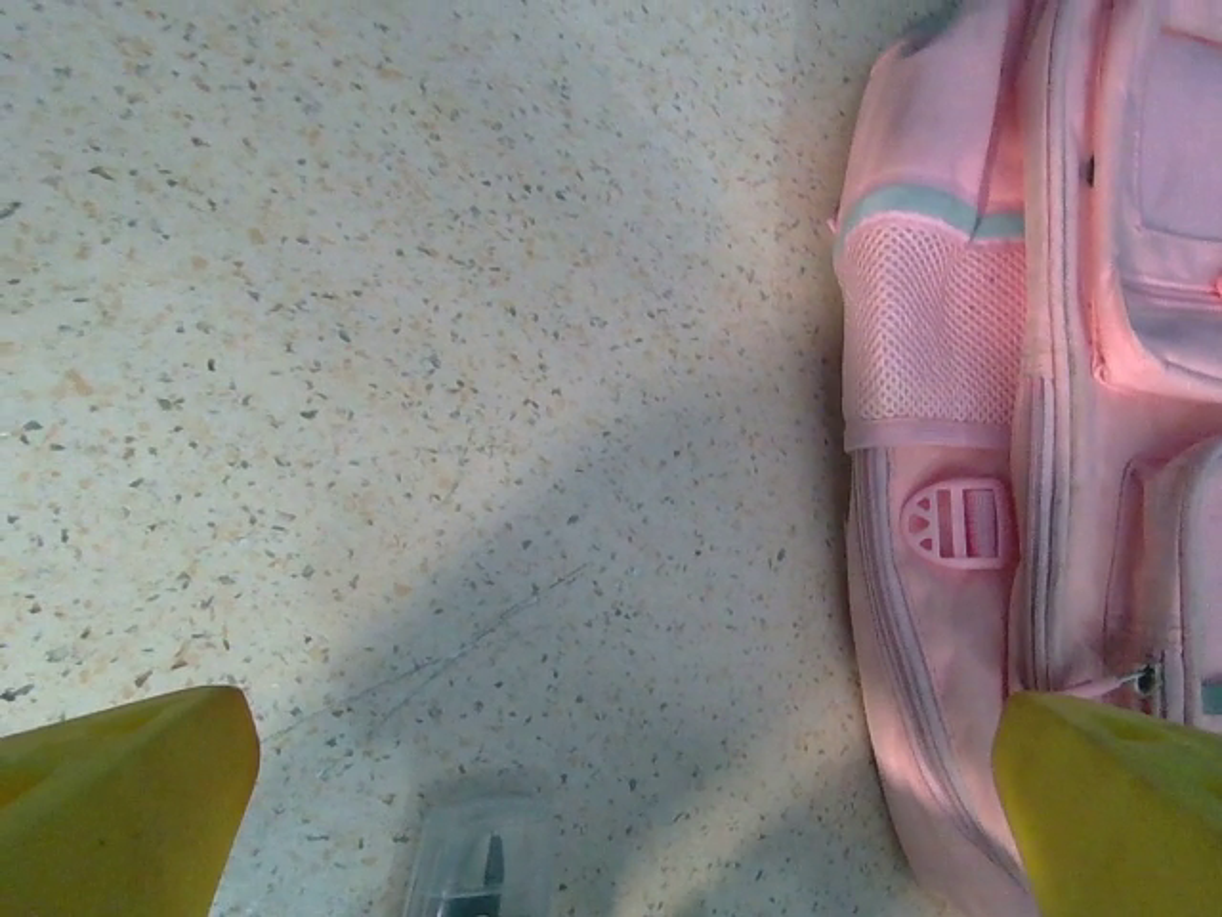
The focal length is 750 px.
<question>Work out how far the pink buckle seen at 957,524 is from the camera's viewpoint. Give it in m.</question>
<answer>0.275</answer>
<question>Would you mind estimating how wide the pink buckle seen at 957,524 is? Give it in m.</question>
<answer>0.040</answer>
<question>The big soft pink fabric backpack is how far from the camera? Give it in m.</question>
<answer>0.267</answer>
